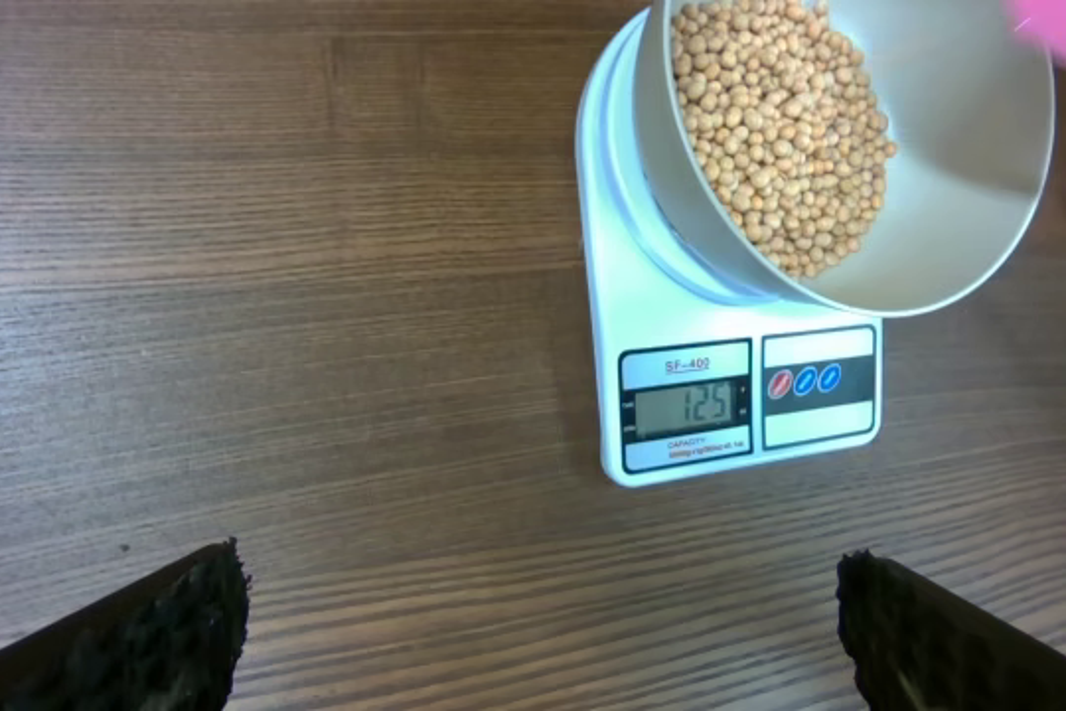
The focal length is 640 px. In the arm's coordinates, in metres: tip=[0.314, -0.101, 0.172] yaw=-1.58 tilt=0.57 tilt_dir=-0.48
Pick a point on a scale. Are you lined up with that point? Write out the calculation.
Scale: pixel (745, 405)
Spot straight below the gripper: (433, 454)
Offset right in the picture ≈ 0.141 m
Offset up in the picture ≈ 0.021 m
Picture right, in the arm's axes = (cos(yaw), sin(yaw)) = (cos(-1.58), sin(-1.58)) = (-0.009, -1.000)
Picture up, in the arm's axes = (-sin(yaw), cos(yaw)) = (1.000, -0.009)
Move = offset right * picture right + offset up * picture up = 0.141 * (-0.009, -1.000) + 0.021 * (1.000, -0.009) = (0.020, -0.141) m
Target = tip + move = (0.314, -0.101) + (0.020, -0.141) = (0.334, -0.242) m
Length of the move = sqrt(0.020^2 + (-0.141)^2) = 0.142 m
Lined up (within 0.02 m)? 0.142 >= 0.02, so no
